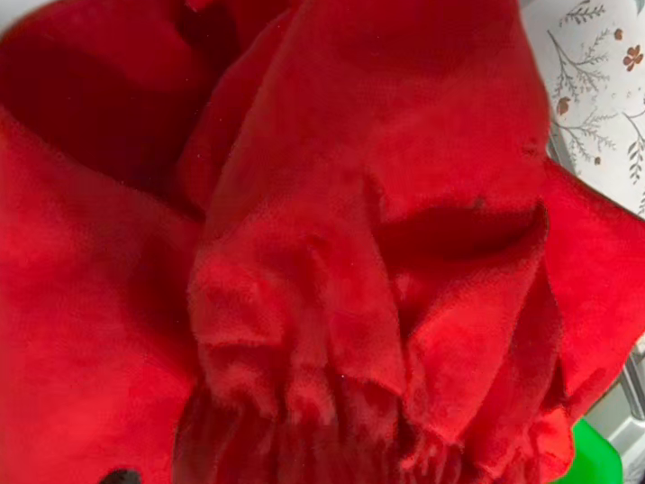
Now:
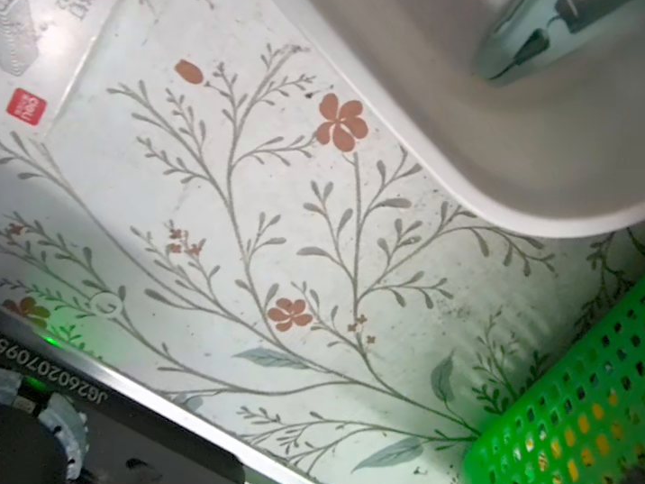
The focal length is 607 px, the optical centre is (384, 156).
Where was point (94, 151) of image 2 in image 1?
out of view
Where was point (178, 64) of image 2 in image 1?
out of view
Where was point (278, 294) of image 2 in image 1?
out of view
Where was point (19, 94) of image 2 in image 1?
out of view
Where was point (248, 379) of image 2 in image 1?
out of view
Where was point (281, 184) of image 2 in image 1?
out of view
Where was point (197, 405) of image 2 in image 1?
out of view
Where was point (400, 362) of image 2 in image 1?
out of view
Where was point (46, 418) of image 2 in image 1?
out of view
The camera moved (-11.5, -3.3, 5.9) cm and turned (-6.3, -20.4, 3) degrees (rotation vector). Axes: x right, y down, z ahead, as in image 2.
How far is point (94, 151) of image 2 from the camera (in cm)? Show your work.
Match in image 1: out of view, so can't triangulate
Estimated depth ≈ 19.2 cm
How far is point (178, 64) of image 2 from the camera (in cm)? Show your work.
Match in image 1: out of view, so can't triangulate
Estimated depth ≈ 18.4 cm
